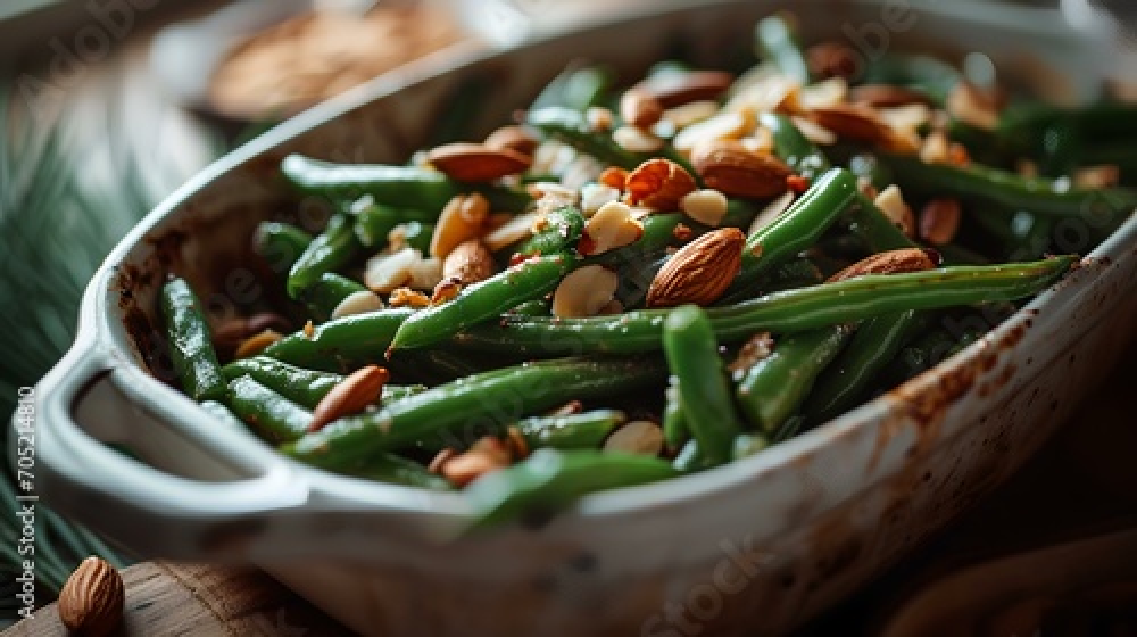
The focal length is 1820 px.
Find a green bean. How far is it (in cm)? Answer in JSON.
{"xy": [774, 308], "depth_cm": 36.4}
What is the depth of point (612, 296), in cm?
38.3
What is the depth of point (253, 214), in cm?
43.9
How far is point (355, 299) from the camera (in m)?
0.395
